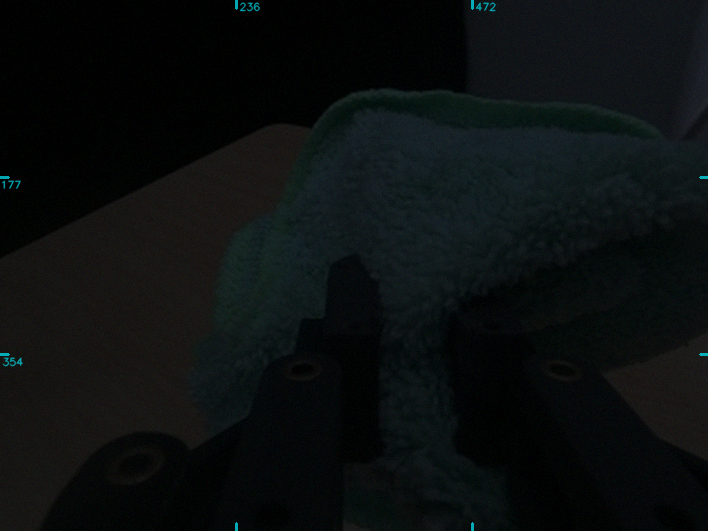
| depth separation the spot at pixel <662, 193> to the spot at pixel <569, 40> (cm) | 144.7 |
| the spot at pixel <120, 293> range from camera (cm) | 41.6 |
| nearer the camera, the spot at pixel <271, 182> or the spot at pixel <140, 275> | spot at pixel <140, 275> |
